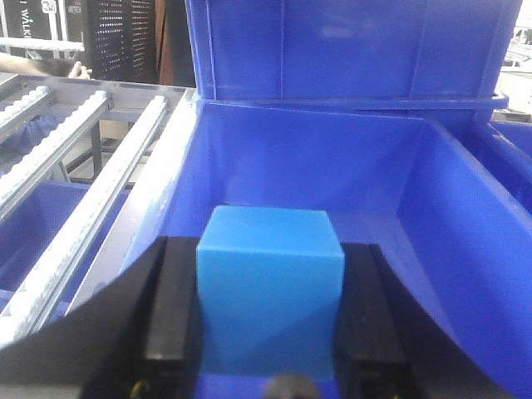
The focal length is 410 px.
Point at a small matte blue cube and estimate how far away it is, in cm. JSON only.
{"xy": [270, 287], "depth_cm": 9.7}
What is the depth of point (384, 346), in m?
0.08
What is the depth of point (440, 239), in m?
0.53
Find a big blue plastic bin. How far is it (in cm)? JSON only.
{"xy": [449, 216], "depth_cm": 51.3}
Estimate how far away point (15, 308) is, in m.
0.48
